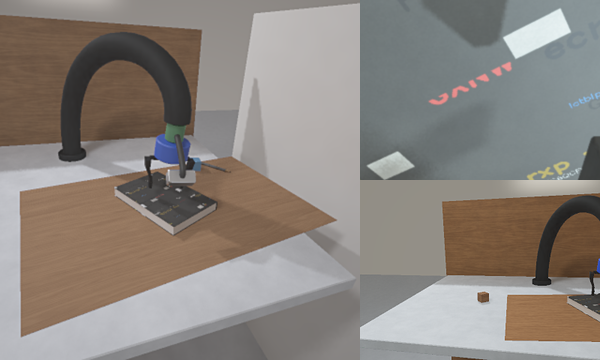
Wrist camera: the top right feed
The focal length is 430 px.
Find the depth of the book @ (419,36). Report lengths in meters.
0.109
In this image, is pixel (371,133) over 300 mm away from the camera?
no
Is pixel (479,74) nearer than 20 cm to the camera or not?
yes
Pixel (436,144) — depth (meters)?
0.142
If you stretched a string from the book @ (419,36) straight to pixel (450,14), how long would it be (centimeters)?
1.0
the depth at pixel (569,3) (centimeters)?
11.2
